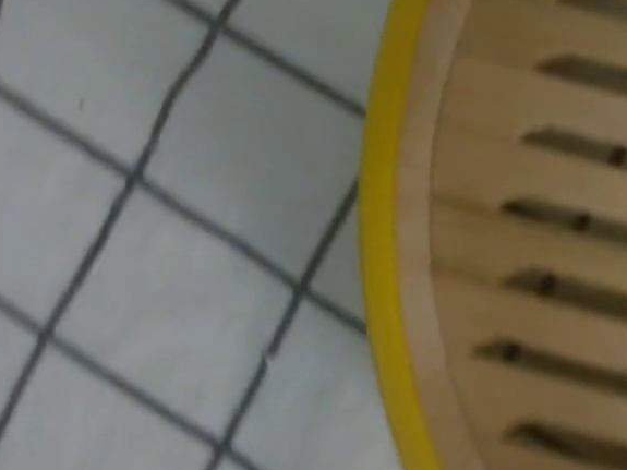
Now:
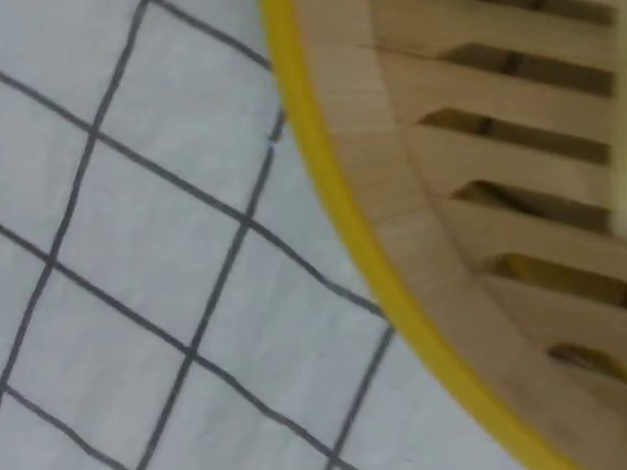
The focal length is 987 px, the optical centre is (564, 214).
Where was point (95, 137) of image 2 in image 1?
[45, 342]
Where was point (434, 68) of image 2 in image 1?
[498, 295]
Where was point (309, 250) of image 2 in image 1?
out of view
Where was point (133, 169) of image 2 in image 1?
[89, 383]
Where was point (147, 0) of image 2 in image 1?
[134, 185]
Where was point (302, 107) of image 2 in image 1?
[395, 346]
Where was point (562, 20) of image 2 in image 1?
out of view
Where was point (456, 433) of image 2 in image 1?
out of view
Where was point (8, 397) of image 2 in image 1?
out of view
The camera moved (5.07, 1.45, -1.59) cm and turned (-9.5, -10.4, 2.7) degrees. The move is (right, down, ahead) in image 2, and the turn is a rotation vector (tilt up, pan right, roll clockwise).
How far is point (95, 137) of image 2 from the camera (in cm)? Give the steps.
Match in image 1: (45, 342)
Lens distortion: small
With the camera's turn undone = (45, 342) rotated by (9.5, 10.4, -2.7) degrees = (262, 192)
Parallax in x = 262 − 95 = 167 px
Pixels from centre = 262 − 564 = -302 px
Depth = (focal length × move right − pixels from centre × move ahead) / parallax = (987 × 5.07 − (-302) × (-1.59)) / 167 = (5004.09 − 480.18) / 167 = 4523.91 / 167 = 27.1 cm
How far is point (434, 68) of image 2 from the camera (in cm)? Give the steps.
Match in image 1: (498, 295)
Lens distortion: small
With the camera's turn undone = (498, 295) rotated by (9.5, 10.4, -2.7) degrees = (678, 129)
Parallax in x = 678 − 434 = 244 px
Pixels from centre = 678 − 564 = 114 px
Depth = (focal length × move right − pixels from centre × move ahead) / parallax = (987 × 5.07 − 114 × (-1.59)) / 244 = (5004.09 − (-181.26)) / 244 = 5185.35 / 244 = 21.3 cm
